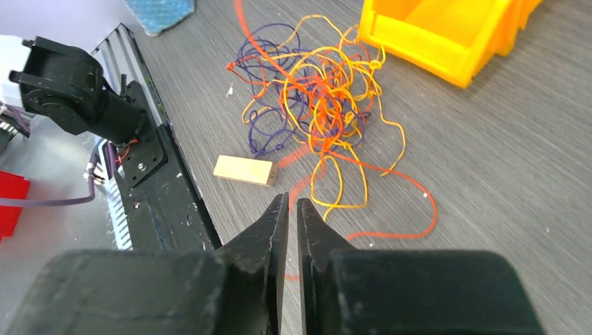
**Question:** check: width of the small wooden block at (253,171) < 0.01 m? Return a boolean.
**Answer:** False

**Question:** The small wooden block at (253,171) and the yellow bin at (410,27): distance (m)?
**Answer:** 0.20 m

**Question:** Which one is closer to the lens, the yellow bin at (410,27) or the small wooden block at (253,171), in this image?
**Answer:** The yellow bin

